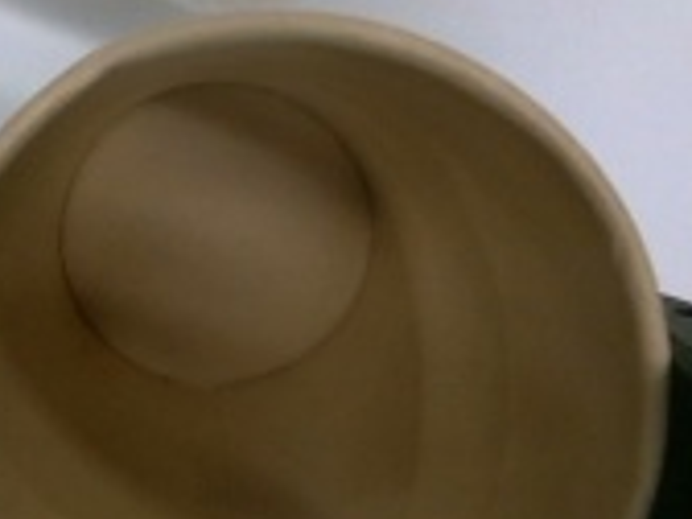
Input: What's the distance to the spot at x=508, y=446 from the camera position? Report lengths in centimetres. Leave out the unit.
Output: 9.4
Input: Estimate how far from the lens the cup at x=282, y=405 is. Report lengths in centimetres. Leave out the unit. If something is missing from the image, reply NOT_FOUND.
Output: 13.1
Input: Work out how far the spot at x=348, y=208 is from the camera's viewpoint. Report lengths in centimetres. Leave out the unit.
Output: 13.5
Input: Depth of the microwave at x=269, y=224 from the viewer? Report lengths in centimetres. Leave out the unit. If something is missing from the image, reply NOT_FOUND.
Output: NOT_FOUND
